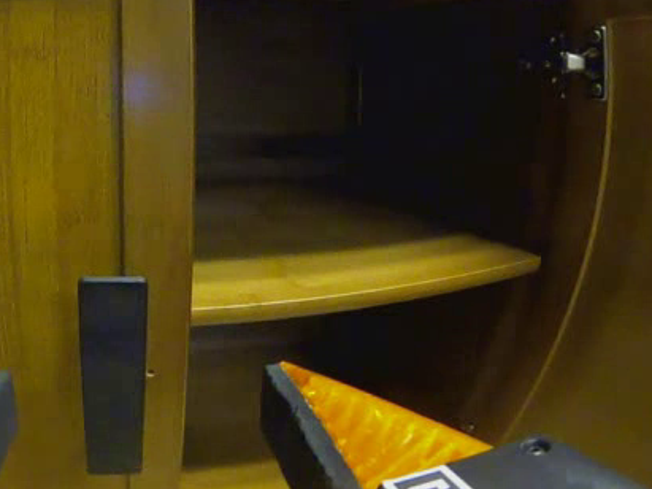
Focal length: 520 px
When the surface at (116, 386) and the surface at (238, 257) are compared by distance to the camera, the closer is the surface at (116, 386).
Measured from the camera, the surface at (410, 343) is 568 mm away.
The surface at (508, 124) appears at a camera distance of 387 mm.
